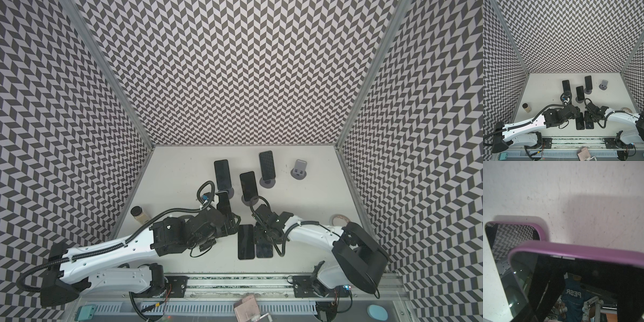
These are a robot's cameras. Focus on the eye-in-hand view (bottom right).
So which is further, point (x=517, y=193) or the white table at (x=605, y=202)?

point (x=517, y=193)

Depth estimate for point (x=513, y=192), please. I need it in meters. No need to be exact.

about 0.10 m

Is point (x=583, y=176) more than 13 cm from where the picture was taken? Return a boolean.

false

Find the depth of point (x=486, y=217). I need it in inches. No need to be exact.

about 5 in

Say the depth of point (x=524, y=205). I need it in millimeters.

about 97 mm

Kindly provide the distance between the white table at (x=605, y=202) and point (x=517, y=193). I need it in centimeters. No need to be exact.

about 8 cm

